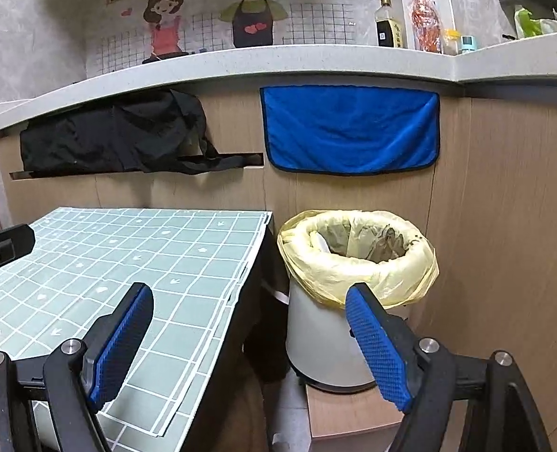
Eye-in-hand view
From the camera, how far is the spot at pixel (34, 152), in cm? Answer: 61.2 cm.
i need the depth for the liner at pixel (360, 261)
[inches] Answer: 15.9 in.
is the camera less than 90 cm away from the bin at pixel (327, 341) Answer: Yes.
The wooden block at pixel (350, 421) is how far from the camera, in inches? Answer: 17.0 in.
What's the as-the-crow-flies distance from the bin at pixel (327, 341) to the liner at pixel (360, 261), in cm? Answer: 14.8 cm.
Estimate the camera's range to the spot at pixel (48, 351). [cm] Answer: 22.3 cm.
